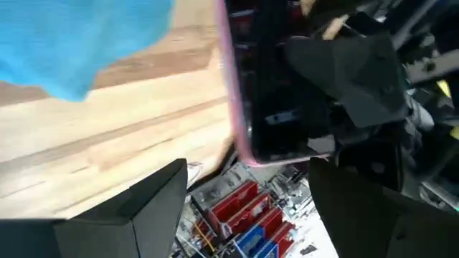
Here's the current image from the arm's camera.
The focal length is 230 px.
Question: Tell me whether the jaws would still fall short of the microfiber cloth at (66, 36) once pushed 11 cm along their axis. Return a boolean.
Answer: False

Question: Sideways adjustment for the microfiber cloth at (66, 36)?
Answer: Looks like 12.7 cm to the left.

